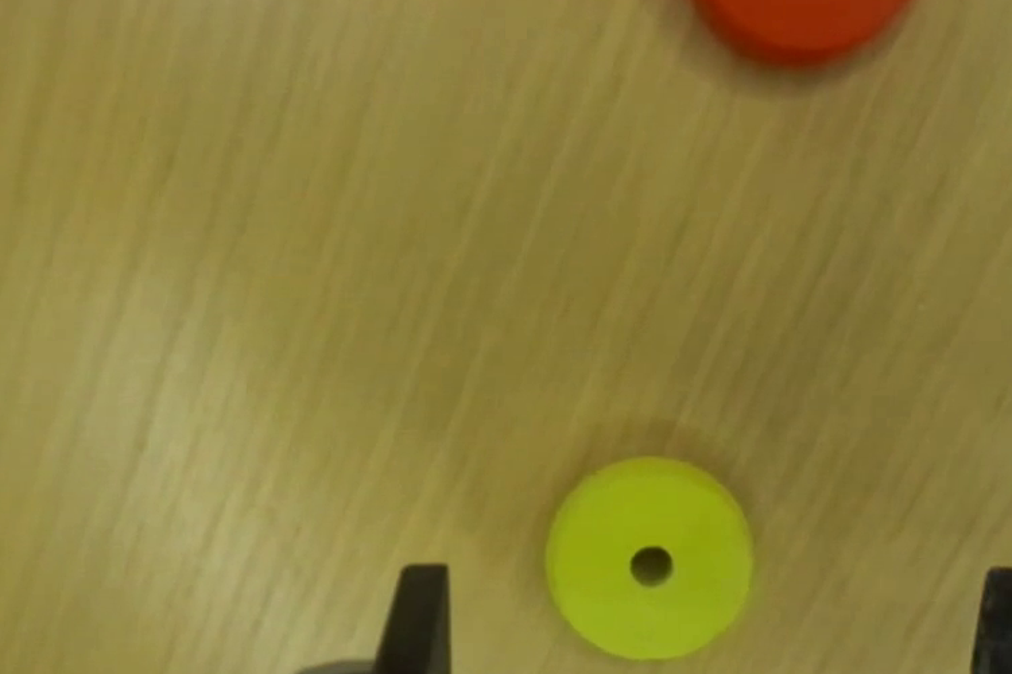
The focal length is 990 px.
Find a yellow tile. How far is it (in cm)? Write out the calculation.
Position in the image: (652, 612)
Opposite edges: (545, 558), (753, 558)
Size in pixels = 753 - 545 = 208 px
Real size: about 3.6 cm
Depth = focal length * real size / size in pixels = 990 * 3.6 / 208 = 17.1 cm
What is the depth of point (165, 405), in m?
0.178
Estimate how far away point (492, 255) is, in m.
0.170
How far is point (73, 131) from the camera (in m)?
0.166
